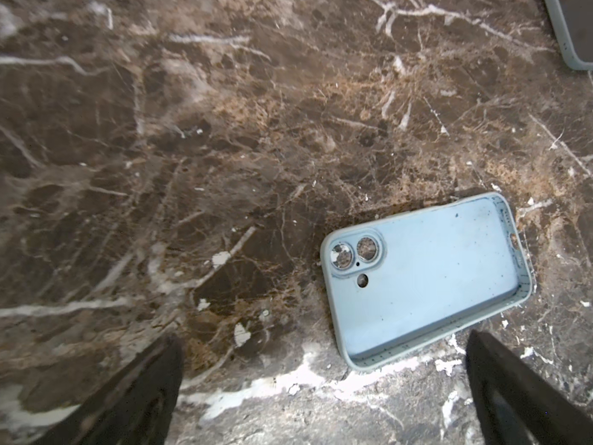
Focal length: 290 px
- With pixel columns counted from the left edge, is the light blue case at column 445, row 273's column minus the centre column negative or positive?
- positive
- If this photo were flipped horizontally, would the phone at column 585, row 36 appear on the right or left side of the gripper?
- left
